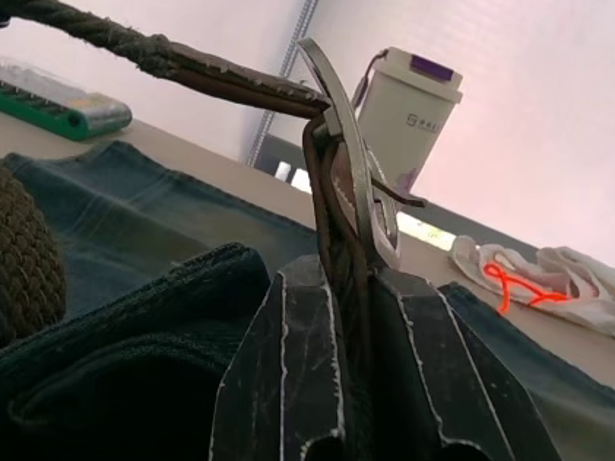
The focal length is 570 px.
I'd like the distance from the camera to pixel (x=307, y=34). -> roughly 829 millimetres
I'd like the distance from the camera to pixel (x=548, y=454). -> roughly 61 millimetres
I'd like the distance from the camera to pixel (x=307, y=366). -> roughly 66 millimetres
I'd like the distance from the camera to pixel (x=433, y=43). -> roughly 805 millimetres
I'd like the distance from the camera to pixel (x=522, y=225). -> roughly 804 millimetres
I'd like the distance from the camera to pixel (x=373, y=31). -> roughly 816 millimetres
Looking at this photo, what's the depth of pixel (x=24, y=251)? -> roughly 133 millimetres
